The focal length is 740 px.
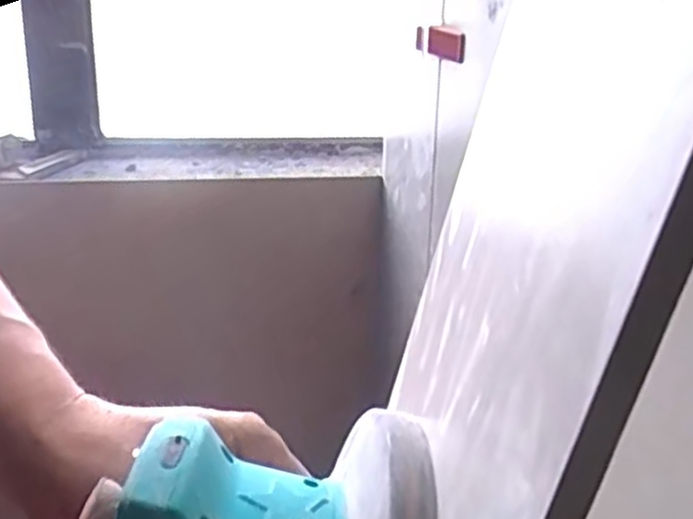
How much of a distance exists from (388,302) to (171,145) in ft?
1.113

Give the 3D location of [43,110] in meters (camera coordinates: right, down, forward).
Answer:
(-0.341, -0.167, 0.835)

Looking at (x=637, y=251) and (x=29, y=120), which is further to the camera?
(x=29, y=120)

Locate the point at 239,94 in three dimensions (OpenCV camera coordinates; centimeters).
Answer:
(-24.8, -38.4, 172.4)

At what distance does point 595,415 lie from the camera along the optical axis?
0.133 metres

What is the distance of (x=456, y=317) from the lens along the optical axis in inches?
9.41

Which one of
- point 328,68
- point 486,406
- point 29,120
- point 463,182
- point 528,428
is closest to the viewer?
point 528,428

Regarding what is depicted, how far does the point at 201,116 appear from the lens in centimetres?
177.4

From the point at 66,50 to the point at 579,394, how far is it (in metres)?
0.817

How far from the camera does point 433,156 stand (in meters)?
0.573

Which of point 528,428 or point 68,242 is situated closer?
point 528,428

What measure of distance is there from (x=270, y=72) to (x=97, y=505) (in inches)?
61.78

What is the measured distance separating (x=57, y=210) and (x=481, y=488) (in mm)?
640

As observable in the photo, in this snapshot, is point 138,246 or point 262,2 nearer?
point 138,246

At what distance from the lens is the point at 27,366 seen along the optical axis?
0.298 metres

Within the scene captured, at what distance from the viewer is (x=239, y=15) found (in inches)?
69.10

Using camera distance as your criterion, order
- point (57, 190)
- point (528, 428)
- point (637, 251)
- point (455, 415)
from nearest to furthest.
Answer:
point (637, 251) < point (528, 428) < point (455, 415) < point (57, 190)

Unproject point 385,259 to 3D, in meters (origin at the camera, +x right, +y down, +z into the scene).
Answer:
(0.039, 0.000, 0.744)

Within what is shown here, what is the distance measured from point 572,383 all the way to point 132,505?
5.19 inches

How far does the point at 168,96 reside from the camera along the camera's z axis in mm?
1795

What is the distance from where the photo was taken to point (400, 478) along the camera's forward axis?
8.44 inches

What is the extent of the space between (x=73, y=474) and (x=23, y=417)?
0.031 metres

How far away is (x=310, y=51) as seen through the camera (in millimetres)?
1671
